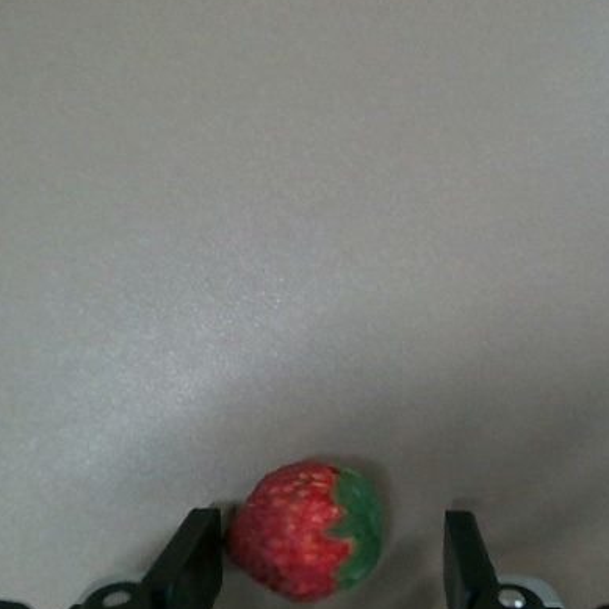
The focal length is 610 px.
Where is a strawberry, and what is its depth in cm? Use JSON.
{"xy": [304, 534], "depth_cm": 14.1}
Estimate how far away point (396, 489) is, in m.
0.162
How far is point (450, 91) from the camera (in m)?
0.181
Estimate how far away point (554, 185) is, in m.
0.179
